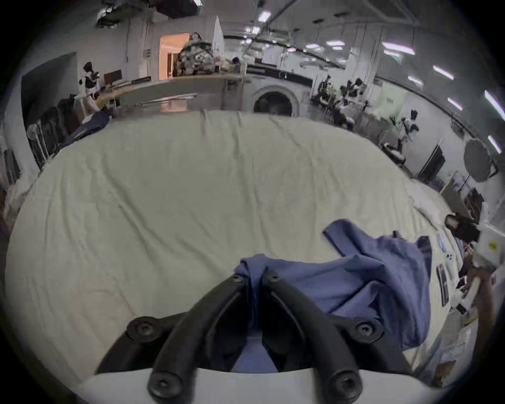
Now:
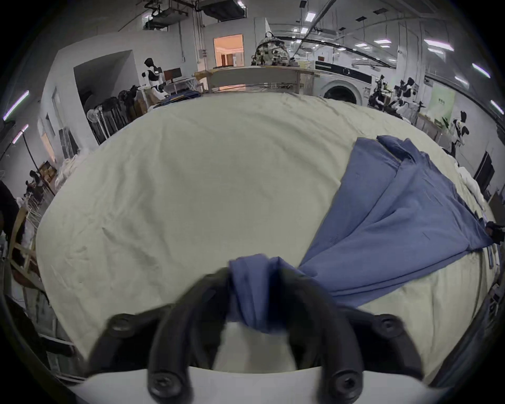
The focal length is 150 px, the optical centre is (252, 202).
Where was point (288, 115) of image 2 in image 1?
[155, 180]
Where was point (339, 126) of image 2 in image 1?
[223, 189]
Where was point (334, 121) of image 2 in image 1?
[219, 178]
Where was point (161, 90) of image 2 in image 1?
[96, 98]
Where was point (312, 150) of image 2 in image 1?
[148, 281]
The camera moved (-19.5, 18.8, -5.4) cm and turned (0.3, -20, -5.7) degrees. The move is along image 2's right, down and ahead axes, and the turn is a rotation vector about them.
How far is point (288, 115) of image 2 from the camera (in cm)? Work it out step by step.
Same point in image 1: (155, 180)
Lens distortion: too large to triangulate
Estimated depth ≈ 37.0 cm
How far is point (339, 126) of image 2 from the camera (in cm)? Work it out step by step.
Same point in image 1: (223, 189)
Lens distortion: too large to triangulate
Estimated depth ≈ 33.7 cm
